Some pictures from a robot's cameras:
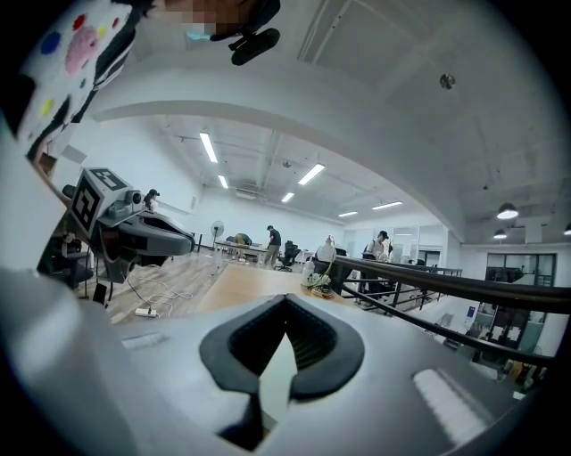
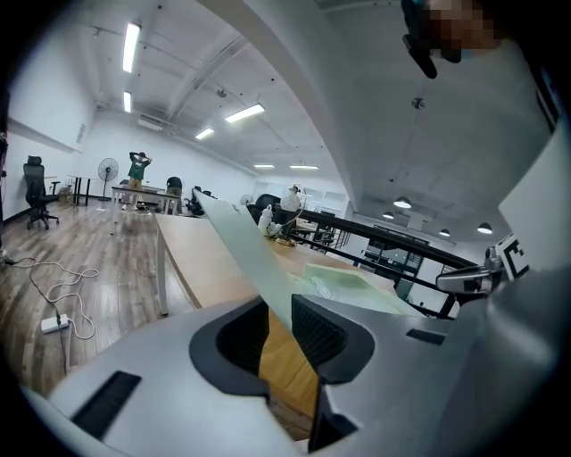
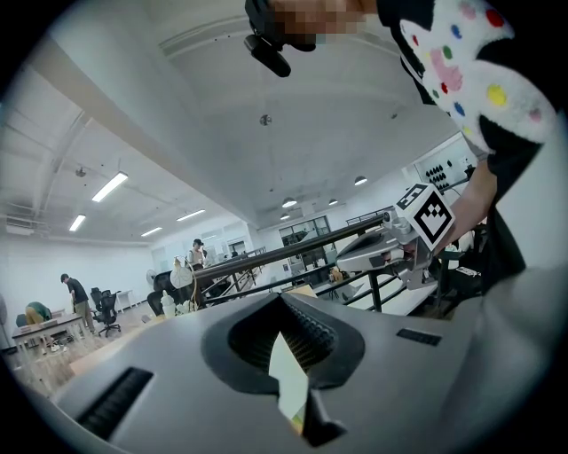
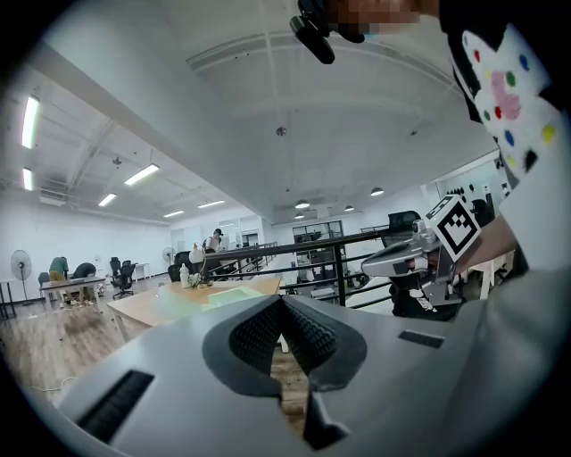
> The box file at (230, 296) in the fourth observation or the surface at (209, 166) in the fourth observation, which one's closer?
box file at (230, 296) in the fourth observation
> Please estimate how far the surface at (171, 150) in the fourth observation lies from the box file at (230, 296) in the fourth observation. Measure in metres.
1.60
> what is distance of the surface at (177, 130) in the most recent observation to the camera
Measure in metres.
1.02
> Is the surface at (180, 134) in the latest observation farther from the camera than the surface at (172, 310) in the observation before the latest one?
Yep.
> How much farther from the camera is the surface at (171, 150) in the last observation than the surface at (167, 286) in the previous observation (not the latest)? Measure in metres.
0.22
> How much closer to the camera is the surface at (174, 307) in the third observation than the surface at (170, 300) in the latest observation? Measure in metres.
0.11
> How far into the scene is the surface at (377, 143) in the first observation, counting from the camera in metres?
1.32
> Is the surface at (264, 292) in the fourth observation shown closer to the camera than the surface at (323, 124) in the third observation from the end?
Yep.
